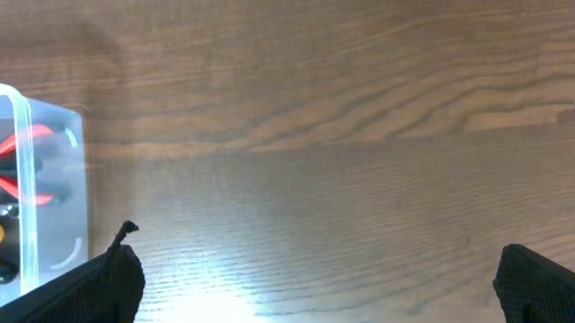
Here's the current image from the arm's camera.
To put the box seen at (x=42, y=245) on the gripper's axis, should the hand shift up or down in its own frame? down
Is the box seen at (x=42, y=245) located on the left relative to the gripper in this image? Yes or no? yes
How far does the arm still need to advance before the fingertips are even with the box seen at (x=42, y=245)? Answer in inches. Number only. 6.1
